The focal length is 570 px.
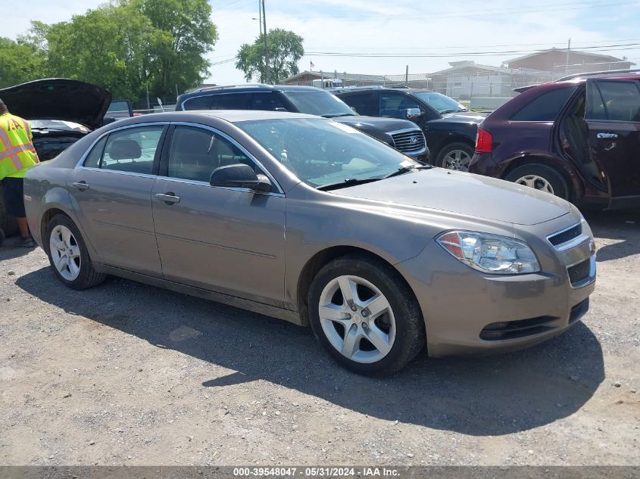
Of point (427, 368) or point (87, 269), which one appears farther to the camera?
point (87, 269)

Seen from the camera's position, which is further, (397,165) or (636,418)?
(397,165)

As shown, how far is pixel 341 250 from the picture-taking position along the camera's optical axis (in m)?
3.58

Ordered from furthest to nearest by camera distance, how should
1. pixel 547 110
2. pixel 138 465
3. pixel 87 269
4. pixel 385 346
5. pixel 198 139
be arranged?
pixel 547 110, pixel 87 269, pixel 198 139, pixel 385 346, pixel 138 465

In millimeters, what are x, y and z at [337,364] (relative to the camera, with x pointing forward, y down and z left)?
(3699, 806, -112)

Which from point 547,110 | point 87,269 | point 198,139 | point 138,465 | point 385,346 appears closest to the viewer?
point 138,465

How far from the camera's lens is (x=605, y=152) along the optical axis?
21.2 feet

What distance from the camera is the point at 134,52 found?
5525cm

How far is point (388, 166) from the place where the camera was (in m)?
4.40

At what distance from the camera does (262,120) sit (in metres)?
4.43

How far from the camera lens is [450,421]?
3051mm

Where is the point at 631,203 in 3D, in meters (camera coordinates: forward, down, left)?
(6.45, -0.41, -3.50)

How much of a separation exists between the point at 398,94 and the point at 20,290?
8.44 m

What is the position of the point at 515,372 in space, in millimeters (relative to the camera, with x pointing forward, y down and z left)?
(3535, 822, -1205)

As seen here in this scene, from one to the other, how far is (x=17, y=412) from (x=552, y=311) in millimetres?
3158

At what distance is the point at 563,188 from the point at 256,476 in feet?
17.9

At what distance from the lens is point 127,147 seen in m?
4.95

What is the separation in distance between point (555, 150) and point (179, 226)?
4715mm

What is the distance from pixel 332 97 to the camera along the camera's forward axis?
400 inches

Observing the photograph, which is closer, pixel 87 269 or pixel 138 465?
pixel 138 465

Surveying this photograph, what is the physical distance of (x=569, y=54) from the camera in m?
54.6

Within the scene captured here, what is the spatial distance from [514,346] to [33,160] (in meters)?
6.21

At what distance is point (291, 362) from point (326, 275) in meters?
0.69
